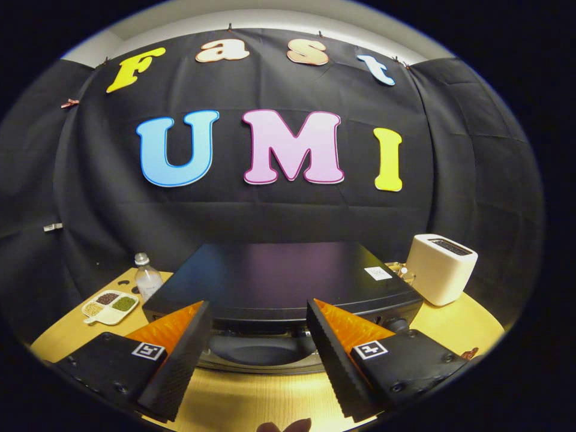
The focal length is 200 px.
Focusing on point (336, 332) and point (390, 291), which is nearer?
point (336, 332)

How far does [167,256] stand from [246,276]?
560 mm

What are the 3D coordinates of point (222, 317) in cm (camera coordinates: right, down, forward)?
(-5.7, 10.7, 15.1)

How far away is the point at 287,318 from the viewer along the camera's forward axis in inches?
6.18

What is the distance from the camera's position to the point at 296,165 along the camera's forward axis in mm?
642

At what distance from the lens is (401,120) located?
67.9cm

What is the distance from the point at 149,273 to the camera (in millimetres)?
278

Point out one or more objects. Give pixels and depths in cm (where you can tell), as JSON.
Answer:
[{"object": "yellow wooden table", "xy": [253, 402]}, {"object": "clear plastic water bottle", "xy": [147, 280]}, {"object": "white four-compartment dish", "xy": [110, 308], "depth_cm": 27.0}, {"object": "cream boxy slot toaster", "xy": [440, 268]}]

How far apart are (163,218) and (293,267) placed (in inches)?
22.17

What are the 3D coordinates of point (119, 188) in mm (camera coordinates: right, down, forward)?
(-630, -131, 535)

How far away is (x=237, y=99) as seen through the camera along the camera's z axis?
56.1cm

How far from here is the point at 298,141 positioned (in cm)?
62.6

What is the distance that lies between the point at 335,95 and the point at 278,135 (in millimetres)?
324

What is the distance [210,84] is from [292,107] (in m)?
0.32

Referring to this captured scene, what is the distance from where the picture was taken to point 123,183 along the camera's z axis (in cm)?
53.7

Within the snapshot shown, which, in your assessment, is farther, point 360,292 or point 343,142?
point 343,142

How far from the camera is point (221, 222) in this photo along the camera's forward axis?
0.64 meters

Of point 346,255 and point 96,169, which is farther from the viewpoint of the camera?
point 96,169
